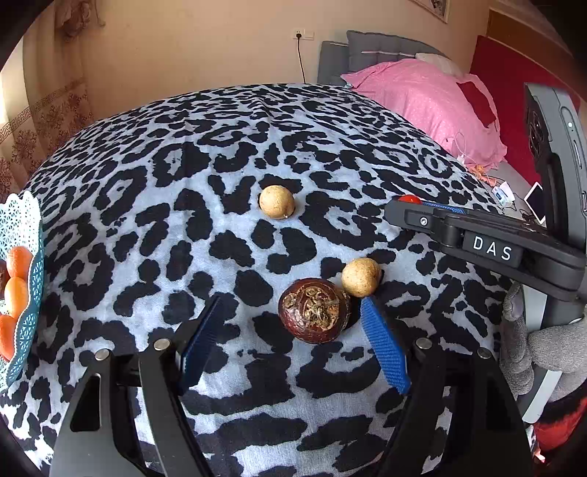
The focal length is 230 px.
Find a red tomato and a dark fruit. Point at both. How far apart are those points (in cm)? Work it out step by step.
Red tomato: pixel (402, 199), depth ≈ 15.4 cm
Dark fruit: pixel (314, 310), depth ≈ 11.7 cm
Difference across the image ≈ 9.9 cm
Depth difference = 15.4 - 11.7 = 3.7 cm
Distance = sqrt(difference across the image^2 + depth difference^2) = sqrt(9.9^2 + 3.7^2) = 10.6 cm
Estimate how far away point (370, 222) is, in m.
0.191
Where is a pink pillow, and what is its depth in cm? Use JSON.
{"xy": [412, 88], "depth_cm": 89.9}
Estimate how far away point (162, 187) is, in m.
0.191
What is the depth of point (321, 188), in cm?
21.0
